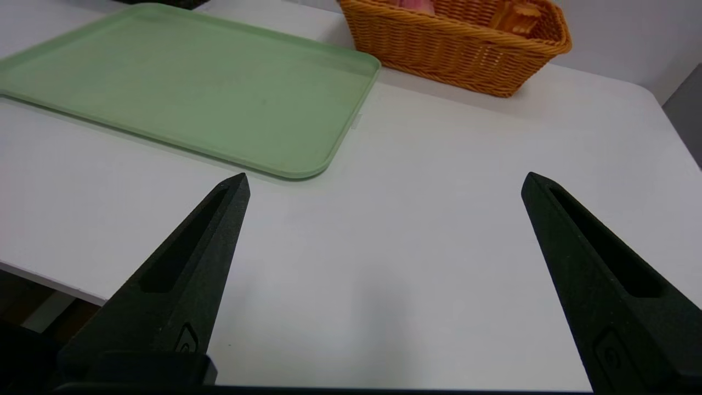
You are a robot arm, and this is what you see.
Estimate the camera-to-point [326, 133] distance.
37.8 cm.
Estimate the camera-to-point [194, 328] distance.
7.8 cm.
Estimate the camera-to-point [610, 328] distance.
7.4 cm.
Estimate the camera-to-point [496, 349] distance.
23.8 cm.
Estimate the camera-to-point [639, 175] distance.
39.7 cm.
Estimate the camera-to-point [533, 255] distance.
29.8 cm.
